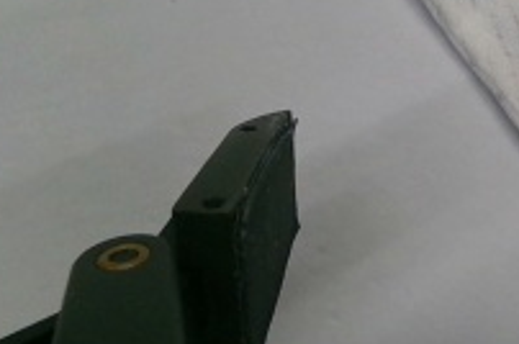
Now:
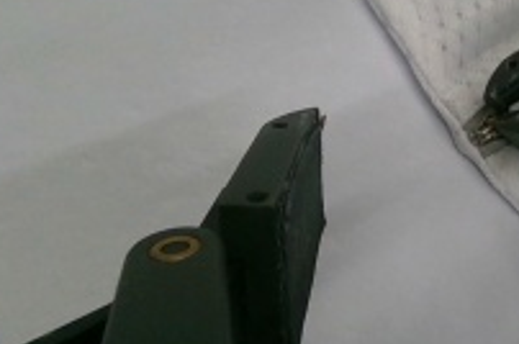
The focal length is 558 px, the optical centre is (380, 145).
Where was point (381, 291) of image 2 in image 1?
out of view
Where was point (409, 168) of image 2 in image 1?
[501, 222]
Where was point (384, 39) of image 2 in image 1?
[465, 81]
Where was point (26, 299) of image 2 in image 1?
out of view
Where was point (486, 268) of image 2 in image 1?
out of view
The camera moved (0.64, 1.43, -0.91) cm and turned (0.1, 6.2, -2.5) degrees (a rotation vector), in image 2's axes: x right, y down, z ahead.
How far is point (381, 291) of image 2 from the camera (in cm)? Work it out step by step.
Match in image 1: out of view, so can't triangulate
Estimated depth ≈ 13.4 cm
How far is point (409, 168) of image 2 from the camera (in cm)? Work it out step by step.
Match in image 1: (501, 222)
Lens distortion: small
With the camera's turn undone = (501, 222) rotated by (-0.1, -6.2, 2.5) degrees = (436, 225)
Shift in y = 225 − 168 = 57 px
Pixels from centre = 225 − 145 = 80 px
Depth = (focal length × move down − pixels from centre × move ahead) / shift = (558 × 1.43 − 80 × (-0.91)) / 57 = (797.94 − (-72.8)) / 57 = 870.74 / 57 = 15.3 cm
